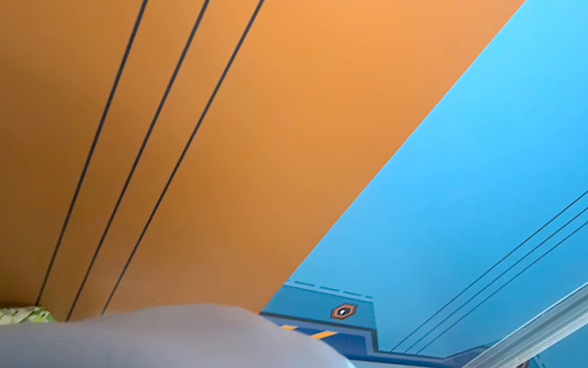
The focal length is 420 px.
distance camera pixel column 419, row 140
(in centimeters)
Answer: 45.4 cm
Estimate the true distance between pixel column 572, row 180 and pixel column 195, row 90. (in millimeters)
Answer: 503 mm
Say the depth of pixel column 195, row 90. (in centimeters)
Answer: 36.6 cm
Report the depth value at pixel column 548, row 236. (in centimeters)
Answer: 63.3 cm
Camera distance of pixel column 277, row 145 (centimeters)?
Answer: 42.0 cm
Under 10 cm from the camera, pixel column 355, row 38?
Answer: no
